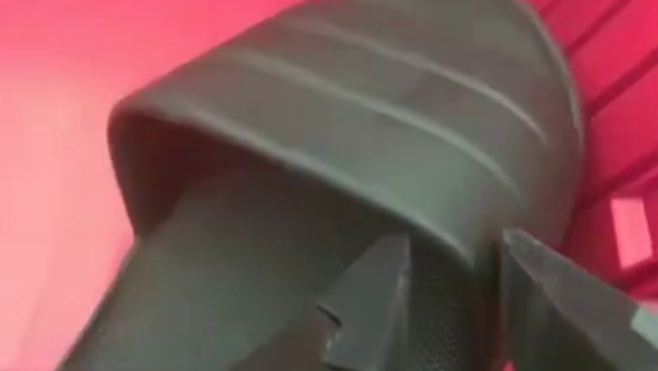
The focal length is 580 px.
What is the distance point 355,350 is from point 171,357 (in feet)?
0.207

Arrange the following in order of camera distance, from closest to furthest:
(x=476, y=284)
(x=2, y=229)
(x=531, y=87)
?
(x=476, y=284)
(x=531, y=87)
(x=2, y=229)

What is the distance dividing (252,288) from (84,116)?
11.2 cm

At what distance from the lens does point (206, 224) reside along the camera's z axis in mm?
127

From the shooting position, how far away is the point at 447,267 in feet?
0.345

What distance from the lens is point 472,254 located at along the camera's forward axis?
0.348ft

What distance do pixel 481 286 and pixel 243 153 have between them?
0.054 meters

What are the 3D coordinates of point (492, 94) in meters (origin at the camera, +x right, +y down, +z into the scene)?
(0.039, -0.022, 0.134)

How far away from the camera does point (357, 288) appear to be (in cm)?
7.9

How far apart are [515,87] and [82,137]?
139mm

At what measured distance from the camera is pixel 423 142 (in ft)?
0.387

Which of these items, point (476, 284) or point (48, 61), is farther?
point (48, 61)

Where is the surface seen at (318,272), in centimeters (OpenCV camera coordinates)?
(-0.2, 1.7, 11.8)

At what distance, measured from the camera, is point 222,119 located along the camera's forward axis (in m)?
0.120

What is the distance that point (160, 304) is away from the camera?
121 millimetres

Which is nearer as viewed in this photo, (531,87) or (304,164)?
(304,164)

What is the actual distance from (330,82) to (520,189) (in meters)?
0.048

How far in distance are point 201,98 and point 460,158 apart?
56 millimetres

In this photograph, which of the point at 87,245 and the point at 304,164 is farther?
the point at 87,245

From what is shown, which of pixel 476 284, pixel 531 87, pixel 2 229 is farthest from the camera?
pixel 2 229

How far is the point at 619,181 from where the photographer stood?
0.178 metres

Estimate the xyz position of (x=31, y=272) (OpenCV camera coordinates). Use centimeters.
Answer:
(-8.6, 2.5, 17.8)

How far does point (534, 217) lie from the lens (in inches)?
4.89
